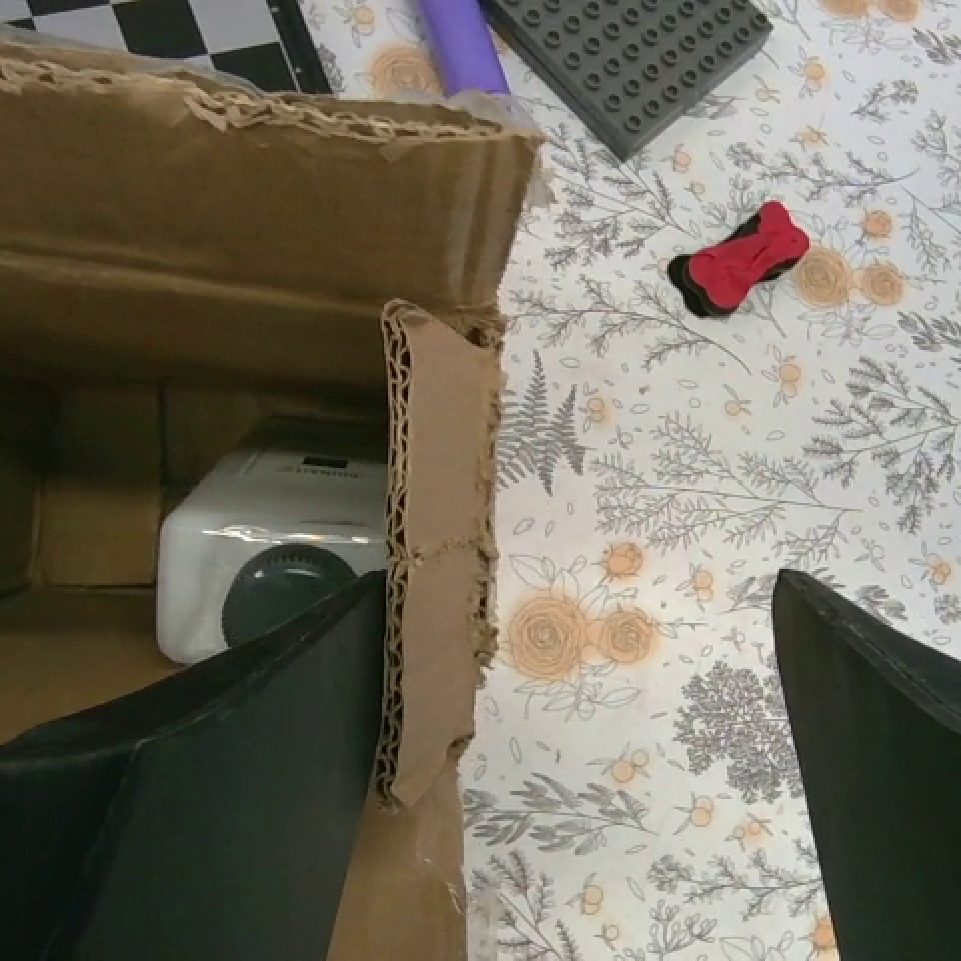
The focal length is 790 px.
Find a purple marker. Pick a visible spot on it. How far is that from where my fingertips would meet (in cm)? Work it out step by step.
Where the fingertips would meet: pixel (586, 590), depth ~ 14.9 cm
Purple marker: pixel (475, 55), depth ~ 41.1 cm
Ahead = object depth - fingertip depth = 41.1 - 14.9 = 26.2 cm
Right of the fingertips ~ -6.1 cm
Down from the fingertips ~ -24.8 cm
Distance = sqrt(ahead**2 + right**2 + down**2) = sqrt(26.2**2 + (-6.1)**2 + (-24.8)**2) = 36.6 cm
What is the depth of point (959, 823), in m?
0.07
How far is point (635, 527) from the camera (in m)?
0.42
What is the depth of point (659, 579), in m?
0.42
